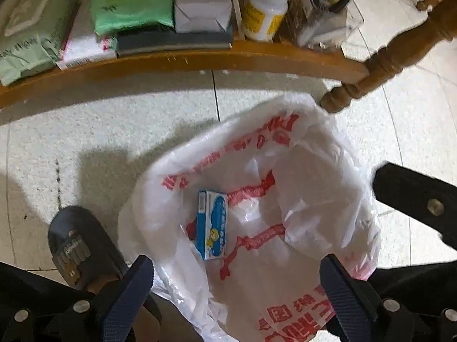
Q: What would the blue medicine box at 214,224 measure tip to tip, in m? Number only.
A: 0.109
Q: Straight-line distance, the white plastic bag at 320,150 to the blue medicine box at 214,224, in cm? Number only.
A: 20.7
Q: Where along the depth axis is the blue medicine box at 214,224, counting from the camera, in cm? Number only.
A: 38.0
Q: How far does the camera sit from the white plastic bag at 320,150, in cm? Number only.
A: 25.3
